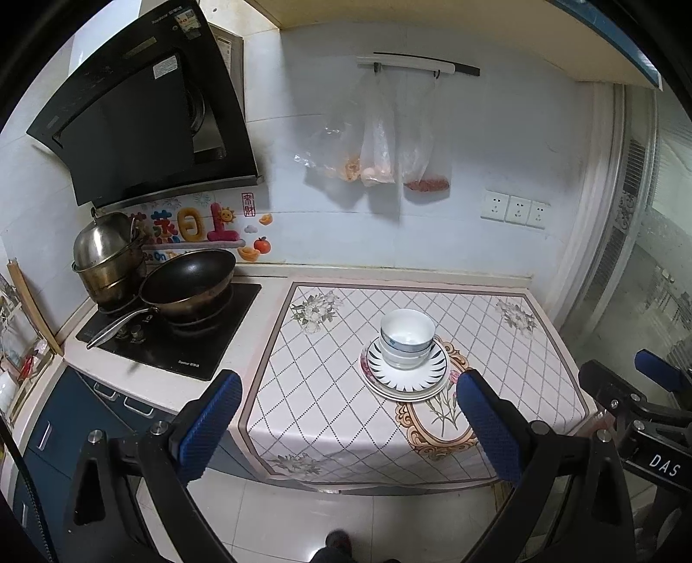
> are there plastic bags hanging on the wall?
yes, some clear plastic bags are hanging from a rack on the wall.
> Camera distance of the patterned counter cloth at (x=325, y=390)? Answer in centimeters. Roughly is fine. Don't use digits.
fifty-six centimetres
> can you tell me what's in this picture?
a kitchen counter with pans on a black stove, a tilted black range hood above, and stacked bowls and plates on a patterned cloth, with dark gripper arms in the foreground.
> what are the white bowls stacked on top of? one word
plates
